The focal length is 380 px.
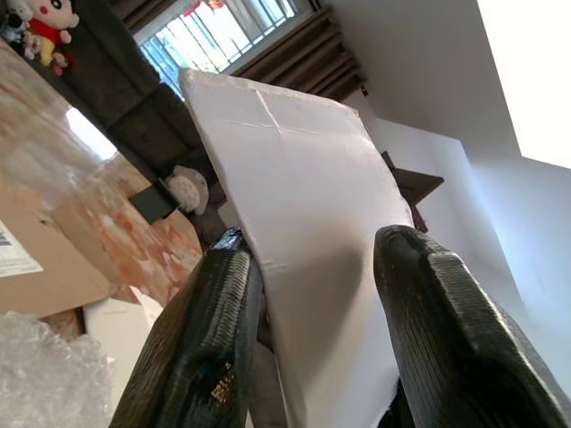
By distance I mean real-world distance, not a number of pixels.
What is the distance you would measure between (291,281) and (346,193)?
0.151ft

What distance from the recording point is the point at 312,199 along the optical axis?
0.108 metres

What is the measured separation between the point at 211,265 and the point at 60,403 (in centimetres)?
13.8

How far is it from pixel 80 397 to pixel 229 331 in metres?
0.149

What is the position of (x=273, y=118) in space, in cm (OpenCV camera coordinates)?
(-0.4, -3.0, 11.8)

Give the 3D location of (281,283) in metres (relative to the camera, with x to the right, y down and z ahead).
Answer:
(-0.001, 0.016, 0.087)

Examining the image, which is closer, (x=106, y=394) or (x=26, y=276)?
(x=106, y=394)

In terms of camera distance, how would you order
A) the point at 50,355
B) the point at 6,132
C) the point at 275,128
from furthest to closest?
1. the point at 6,132
2. the point at 50,355
3. the point at 275,128

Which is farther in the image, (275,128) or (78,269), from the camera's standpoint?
(78,269)

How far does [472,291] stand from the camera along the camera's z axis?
0.062 m

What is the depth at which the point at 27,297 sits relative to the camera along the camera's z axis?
0.914 ft

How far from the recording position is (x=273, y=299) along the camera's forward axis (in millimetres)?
85

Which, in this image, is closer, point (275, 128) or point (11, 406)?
point (275, 128)

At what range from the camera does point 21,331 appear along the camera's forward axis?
0.166 m

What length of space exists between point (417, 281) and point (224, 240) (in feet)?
0.132

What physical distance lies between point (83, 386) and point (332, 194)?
14.6 centimetres

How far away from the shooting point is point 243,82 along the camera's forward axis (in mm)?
116

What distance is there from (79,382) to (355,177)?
0.498ft

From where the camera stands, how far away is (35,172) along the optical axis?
455 mm

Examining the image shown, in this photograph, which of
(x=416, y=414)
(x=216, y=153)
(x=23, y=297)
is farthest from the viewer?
(x=23, y=297)

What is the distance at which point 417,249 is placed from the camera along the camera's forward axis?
0.245 ft

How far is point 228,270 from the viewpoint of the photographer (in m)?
0.070

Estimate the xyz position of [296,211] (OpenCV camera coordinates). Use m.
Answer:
(0.003, -0.001, 0.100)
